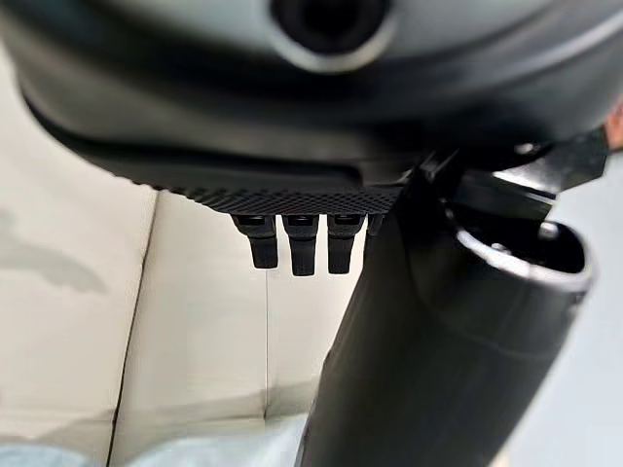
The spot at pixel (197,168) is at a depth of 6.5cm.
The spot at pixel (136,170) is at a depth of 6.6cm.
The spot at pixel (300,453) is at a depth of 10.7cm.
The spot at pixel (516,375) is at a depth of 6.3cm.
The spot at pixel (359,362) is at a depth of 7.9cm.
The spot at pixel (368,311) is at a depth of 7.7cm.
